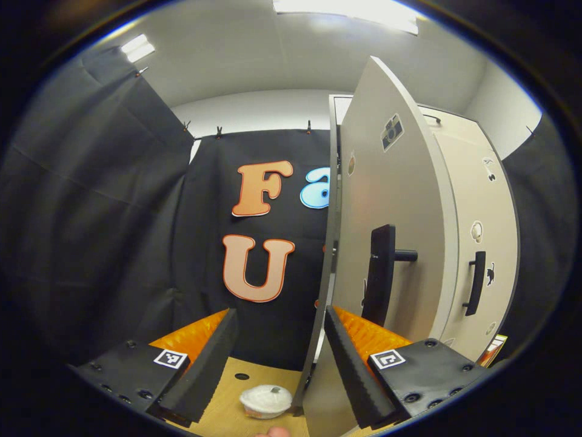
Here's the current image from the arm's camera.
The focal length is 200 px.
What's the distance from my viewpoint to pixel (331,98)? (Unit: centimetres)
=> 49.9 cm
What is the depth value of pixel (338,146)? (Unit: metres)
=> 0.439 m
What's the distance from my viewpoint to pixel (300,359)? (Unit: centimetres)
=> 68.9 cm
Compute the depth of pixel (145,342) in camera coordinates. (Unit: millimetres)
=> 475 mm
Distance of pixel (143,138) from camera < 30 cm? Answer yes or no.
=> No
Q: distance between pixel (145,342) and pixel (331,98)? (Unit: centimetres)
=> 126.9 cm
